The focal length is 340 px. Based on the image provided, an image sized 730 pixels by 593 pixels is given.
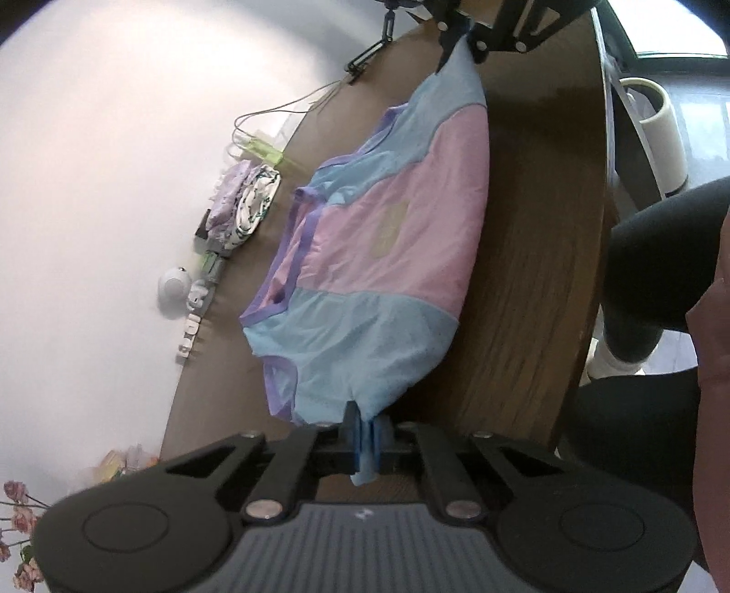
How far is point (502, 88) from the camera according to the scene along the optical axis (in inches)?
7.56

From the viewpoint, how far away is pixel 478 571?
42 mm

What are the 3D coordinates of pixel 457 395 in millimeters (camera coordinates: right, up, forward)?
(42, -30, 152)

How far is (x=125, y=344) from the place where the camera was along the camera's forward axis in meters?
0.675

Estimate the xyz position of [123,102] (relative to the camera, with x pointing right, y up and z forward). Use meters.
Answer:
(-0.613, 0.574, 0.545)

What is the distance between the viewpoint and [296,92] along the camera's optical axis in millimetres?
793

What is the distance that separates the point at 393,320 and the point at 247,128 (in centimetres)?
84.8

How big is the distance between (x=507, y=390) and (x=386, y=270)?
10.0cm

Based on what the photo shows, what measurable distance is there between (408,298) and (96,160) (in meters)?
0.869

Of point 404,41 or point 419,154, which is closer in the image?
point 419,154

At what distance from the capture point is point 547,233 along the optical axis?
137 mm

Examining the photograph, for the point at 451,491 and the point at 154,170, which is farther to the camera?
the point at 154,170

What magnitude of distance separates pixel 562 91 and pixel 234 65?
92.7 centimetres

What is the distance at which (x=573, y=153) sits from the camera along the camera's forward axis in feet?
0.437

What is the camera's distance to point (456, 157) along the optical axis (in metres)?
0.173

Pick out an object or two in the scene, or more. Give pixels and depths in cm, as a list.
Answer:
- worktop (539,273): 13.6 cm

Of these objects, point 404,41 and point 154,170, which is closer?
point 404,41

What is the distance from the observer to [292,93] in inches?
31.07
